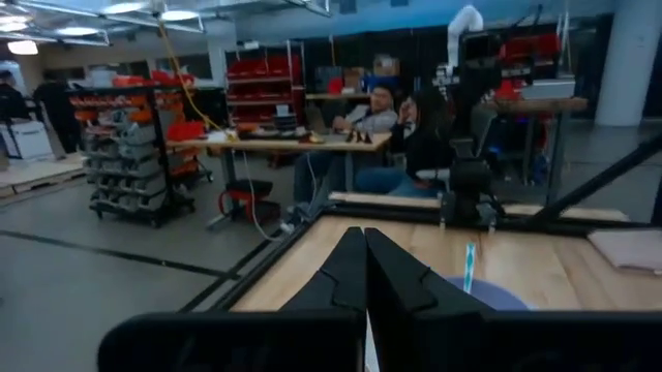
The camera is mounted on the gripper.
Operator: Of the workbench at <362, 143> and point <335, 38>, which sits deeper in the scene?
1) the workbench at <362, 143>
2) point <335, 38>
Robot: 2) point <335, 38>
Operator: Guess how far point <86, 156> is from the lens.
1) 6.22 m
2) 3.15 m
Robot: 2) 3.15 m
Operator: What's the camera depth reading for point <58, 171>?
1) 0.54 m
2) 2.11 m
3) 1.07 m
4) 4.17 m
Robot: 4) 4.17 m
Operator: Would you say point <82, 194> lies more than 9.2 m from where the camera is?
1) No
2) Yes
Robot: 1) No
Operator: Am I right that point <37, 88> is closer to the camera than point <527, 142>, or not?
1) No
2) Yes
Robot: 1) No
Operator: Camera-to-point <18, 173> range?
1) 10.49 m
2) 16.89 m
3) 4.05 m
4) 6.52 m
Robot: 3) 4.05 m
